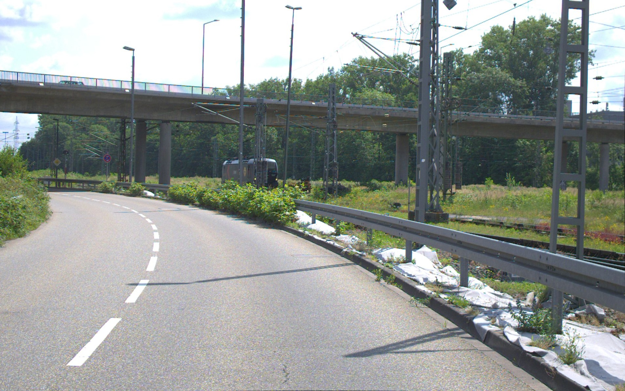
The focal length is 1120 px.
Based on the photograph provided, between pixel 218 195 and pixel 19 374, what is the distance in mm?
40026

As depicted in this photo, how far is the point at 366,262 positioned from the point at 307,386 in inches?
441

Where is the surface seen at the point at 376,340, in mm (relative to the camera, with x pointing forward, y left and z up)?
(10498, -624, -1386)

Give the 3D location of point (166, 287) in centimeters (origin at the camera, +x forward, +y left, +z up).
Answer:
(1506, 195, -128)

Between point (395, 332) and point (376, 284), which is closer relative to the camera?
point (395, 332)

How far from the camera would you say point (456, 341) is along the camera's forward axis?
1036 cm

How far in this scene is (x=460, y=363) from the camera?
29.3ft

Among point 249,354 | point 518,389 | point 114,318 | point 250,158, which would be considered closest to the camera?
point 518,389

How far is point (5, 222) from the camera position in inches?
970

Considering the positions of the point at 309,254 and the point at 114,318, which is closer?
the point at 114,318

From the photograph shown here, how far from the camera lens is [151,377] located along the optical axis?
8.36m

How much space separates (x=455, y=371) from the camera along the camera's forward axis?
8691 millimetres

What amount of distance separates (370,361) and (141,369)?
1.87 m

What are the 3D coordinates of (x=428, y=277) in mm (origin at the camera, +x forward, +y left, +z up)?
(15427, -1637, -1184)

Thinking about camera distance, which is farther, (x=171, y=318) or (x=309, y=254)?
(x=309, y=254)

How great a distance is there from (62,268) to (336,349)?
9089mm

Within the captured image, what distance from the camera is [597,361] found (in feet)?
28.0

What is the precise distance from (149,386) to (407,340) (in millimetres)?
3023

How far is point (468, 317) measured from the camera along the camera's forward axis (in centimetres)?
1135

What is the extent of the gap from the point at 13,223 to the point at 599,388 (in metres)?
20.3

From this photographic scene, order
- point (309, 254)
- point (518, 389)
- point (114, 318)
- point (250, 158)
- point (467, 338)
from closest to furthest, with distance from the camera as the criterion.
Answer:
point (518, 389), point (467, 338), point (114, 318), point (309, 254), point (250, 158)

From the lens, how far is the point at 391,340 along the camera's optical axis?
1029cm

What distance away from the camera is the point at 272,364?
8955 mm
